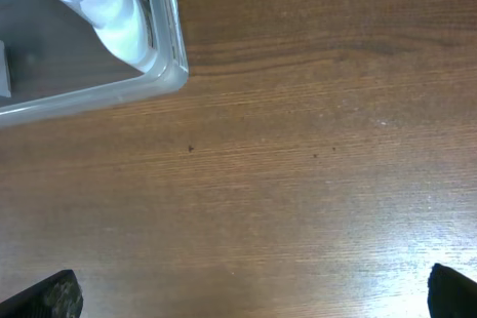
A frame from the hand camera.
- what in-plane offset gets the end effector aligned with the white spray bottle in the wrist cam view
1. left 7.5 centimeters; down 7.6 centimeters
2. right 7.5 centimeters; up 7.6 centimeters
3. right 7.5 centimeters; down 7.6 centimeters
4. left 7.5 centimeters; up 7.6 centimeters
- 4. left 7.5 centimeters; up 7.6 centimeters
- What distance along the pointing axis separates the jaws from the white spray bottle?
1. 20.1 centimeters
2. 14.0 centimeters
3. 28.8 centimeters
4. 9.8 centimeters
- 2. 14.0 centimeters
